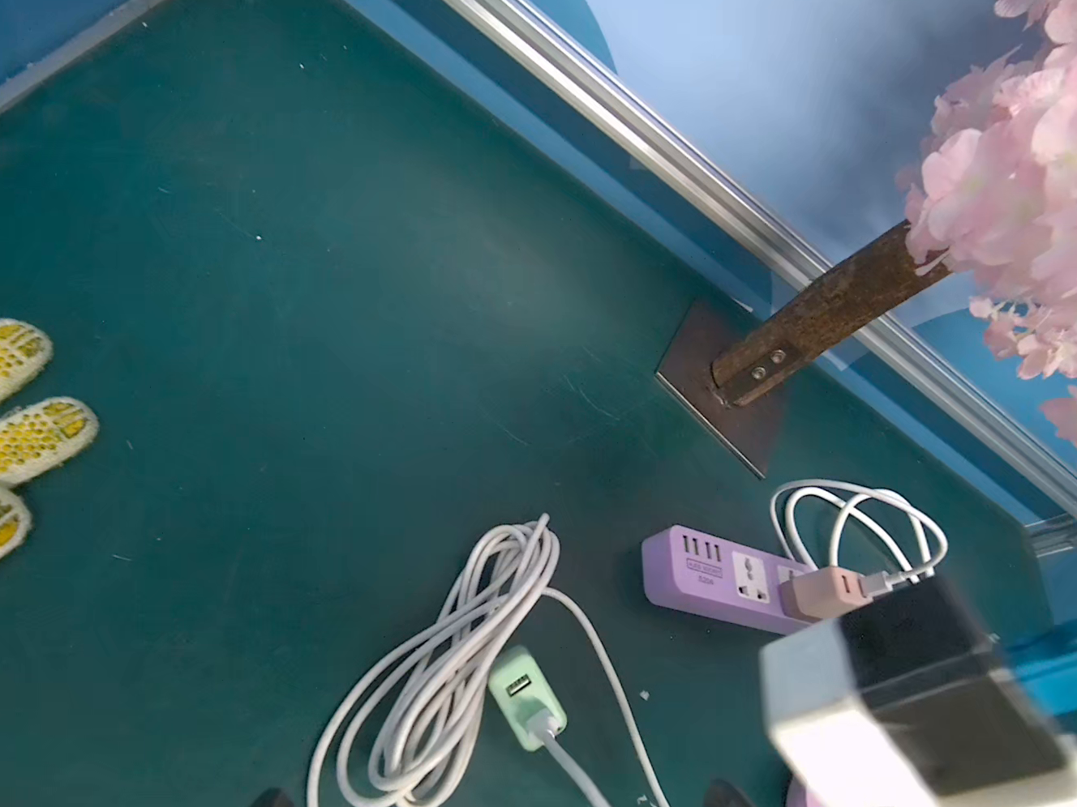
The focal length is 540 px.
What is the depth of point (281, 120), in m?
0.398
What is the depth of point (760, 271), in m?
0.565
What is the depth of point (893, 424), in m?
0.653
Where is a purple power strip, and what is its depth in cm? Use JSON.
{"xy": [711, 576], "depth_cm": 38.3}
